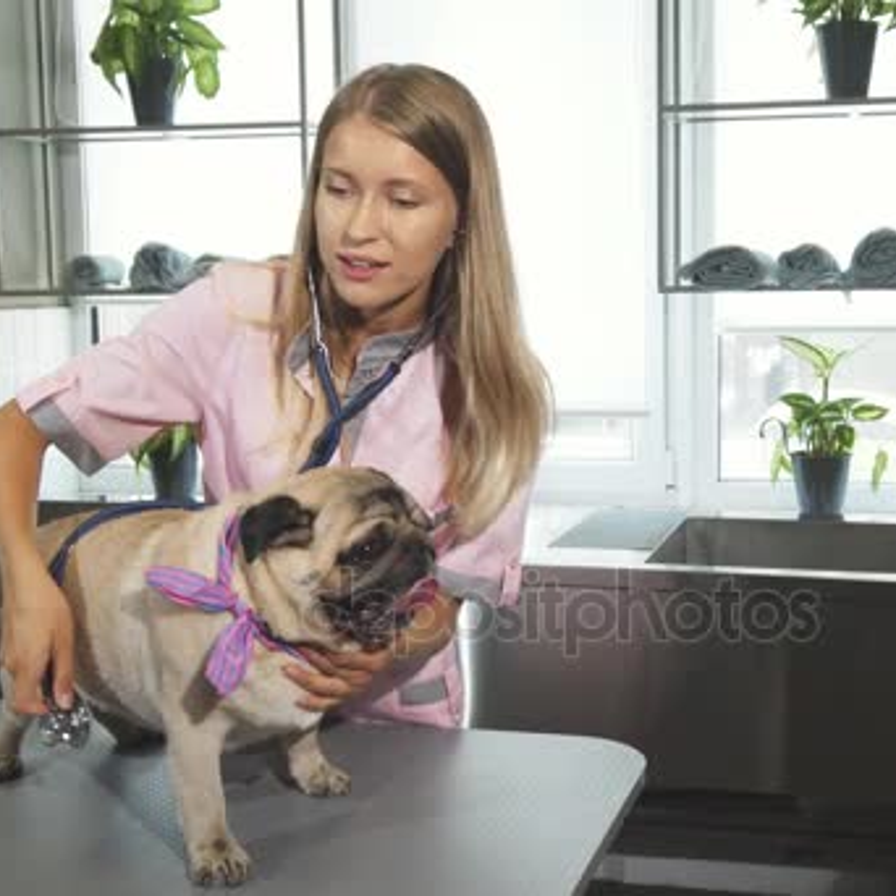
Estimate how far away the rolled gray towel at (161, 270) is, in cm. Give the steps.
Opposite edges: (129, 268), (191, 268)
Actual size ~ 13.7 cm
Apparent size = 191 - 129 = 62 px
Focal length ~ 1560 px
Distance = focal length * actual size / apparent size = 1560 * 13.7 / 62 = 344.7 cm
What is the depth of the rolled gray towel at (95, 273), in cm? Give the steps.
Opposite edges: (64, 273), (126, 273)
Actual size ~ 13.9 cm
Apparent size = 126 - 64 = 62 px
Distance = focal length * actual size / apparent size = 1560 * 13.9 / 62 = 349.7 cm
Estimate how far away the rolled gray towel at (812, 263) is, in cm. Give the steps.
Opposite edges: (775, 270), (841, 270)
Actual size ~ 13.4 cm
Apparent size = 841 - 775 = 66 px
Distance = focal length * actual size / apparent size = 1560 * 13.4 / 66 = 316.7 cm
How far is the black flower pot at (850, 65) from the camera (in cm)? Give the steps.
Opposite edges: (846, 19), (846, 101)
Actual size ~ 16.3 cm
Apparent size = 101 - 19 = 82 px
Distance = focal length * actual size / apparent size = 1560 * 16.3 / 82 = 310.1 cm
